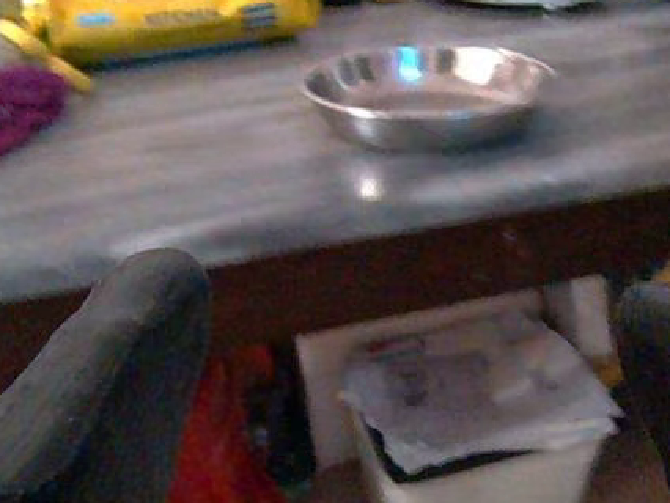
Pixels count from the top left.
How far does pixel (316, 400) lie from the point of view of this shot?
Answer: about 91.1 cm
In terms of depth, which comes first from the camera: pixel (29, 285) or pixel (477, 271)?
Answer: pixel (29, 285)
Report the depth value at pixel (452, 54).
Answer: about 42.8 cm
